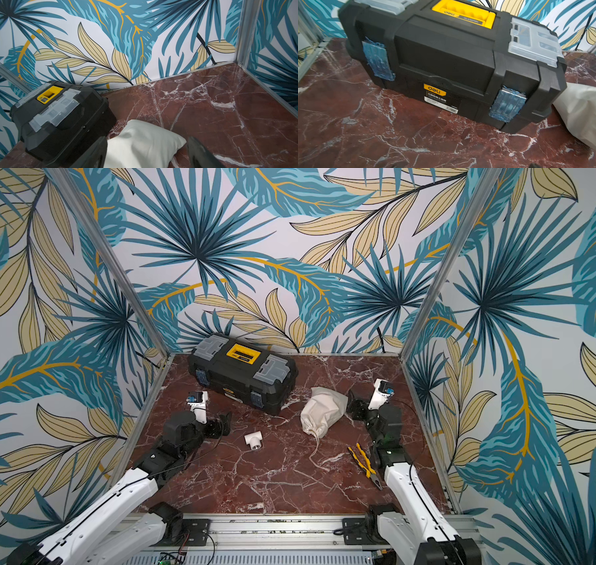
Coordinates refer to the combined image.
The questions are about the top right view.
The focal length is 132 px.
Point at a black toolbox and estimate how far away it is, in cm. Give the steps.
Pixel: (449, 55)
Endpoints: (339, 9), (562, 93)
Size in pixels = sqrt((562 - 339)^2 + (93 - 9)^2) = 238 px
True size ≈ 37.9 cm
Distance = focal length * true size / size in pixels = 132 * 37.9 / 238 = 21.0 cm
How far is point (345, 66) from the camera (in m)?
0.367
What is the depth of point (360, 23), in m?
0.215
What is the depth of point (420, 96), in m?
0.316
